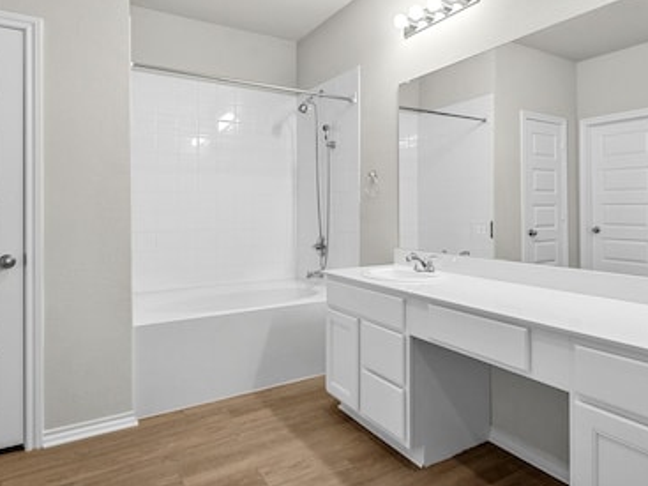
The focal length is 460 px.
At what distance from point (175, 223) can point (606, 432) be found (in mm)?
3242

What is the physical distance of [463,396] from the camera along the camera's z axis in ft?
6.92

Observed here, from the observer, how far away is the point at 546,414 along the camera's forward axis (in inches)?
75.0

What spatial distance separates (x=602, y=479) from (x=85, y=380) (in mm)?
2282

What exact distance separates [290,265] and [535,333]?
9.76 ft

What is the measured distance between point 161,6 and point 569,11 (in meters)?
2.90

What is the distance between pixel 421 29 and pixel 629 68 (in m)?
1.26

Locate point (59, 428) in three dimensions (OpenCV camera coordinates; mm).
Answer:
(-1241, 872, 2412)

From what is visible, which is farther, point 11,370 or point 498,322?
point 11,370

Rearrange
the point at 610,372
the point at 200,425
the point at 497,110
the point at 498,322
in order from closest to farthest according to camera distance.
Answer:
1. the point at 610,372
2. the point at 498,322
3. the point at 497,110
4. the point at 200,425

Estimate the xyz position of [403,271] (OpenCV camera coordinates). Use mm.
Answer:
(446, 145, 2478)

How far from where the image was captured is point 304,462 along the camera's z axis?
2115mm

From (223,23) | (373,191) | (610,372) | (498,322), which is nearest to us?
(610,372)

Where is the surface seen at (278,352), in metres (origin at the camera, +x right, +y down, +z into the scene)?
(-0.27, 0.68, 3.00)

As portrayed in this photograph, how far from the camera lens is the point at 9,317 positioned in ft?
7.51

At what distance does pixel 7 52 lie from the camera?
2.20 meters

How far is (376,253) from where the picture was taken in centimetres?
307

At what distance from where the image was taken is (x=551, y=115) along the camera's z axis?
70.6 inches

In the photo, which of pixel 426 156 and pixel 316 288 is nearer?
pixel 426 156

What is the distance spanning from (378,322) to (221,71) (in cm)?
269

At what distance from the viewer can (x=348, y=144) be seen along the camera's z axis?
334cm

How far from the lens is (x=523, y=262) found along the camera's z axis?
200 cm

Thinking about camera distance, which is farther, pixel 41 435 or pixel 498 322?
pixel 41 435
